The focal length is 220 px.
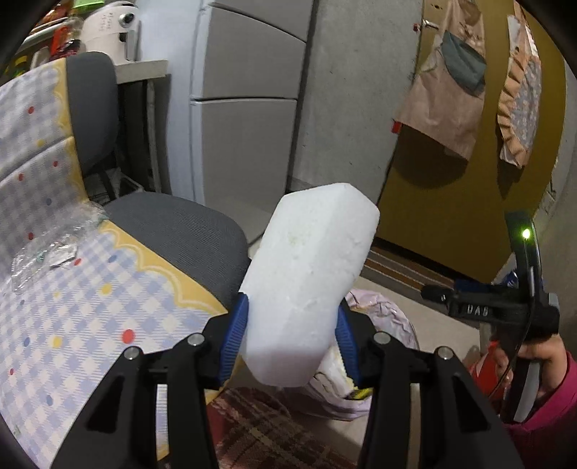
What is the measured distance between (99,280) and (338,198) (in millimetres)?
265

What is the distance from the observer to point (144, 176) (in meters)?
0.590

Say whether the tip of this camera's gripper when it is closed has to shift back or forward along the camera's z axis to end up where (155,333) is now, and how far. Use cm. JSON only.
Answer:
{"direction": "forward", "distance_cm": 2.7}

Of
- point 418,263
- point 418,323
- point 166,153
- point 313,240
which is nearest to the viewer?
point 313,240

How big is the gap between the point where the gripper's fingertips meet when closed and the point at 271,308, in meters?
0.031

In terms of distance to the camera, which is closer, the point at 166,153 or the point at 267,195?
the point at 166,153

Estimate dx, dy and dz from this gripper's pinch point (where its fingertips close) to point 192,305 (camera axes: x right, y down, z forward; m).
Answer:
(-0.089, 0.023, 0.057)

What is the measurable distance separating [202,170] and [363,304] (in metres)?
0.524

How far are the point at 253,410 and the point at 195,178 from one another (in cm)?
57.8

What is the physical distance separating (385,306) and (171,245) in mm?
440

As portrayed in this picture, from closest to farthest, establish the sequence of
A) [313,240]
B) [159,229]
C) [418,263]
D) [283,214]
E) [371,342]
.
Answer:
[371,342]
[313,240]
[283,214]
[159,229]
[418,263]

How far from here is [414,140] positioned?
0.673 metres

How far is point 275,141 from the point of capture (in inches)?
30.85

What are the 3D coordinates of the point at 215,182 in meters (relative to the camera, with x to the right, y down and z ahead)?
(-0.210, -0.175, 0.602)

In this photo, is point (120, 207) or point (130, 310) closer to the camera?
point (130, 310)

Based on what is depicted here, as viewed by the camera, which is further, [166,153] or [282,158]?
[282,158]

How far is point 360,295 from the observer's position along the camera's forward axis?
0.472 metres

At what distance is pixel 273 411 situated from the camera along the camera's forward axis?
0.173m

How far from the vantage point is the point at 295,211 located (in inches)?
4.91

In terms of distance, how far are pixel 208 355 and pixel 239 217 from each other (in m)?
0.754

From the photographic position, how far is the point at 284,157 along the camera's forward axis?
90.2 cm

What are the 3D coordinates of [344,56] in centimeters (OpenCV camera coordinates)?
(23.3, -76.7, 65.1)

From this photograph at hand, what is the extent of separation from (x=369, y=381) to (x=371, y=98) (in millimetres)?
956

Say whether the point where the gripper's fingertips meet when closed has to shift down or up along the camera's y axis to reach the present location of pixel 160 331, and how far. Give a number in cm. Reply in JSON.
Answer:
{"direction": "down", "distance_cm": 4.3}

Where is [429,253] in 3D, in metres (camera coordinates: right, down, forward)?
(0.653, 0.048, 0.876)

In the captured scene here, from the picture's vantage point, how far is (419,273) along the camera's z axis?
0.943m

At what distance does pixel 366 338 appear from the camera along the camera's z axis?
0.079 m
